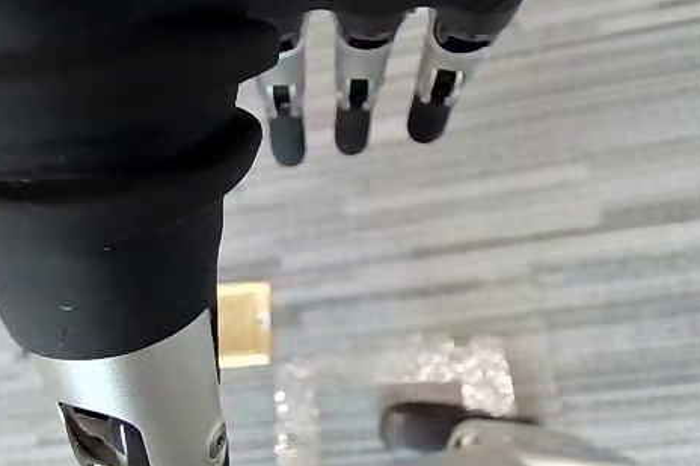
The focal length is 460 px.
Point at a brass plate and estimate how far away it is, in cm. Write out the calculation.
Pixel: (245, 326)
Edges: (245, 281), (245, 365)
Apparent size = 365 - 281 = 84 px
Real size ≈ 11.4 cm
Distance from the camera = focal length × real size / apparent size = 460 × 11.4 / 84 = 62.4 cm
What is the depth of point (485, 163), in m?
0.647
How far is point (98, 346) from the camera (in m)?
0.063
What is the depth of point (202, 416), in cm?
8.5
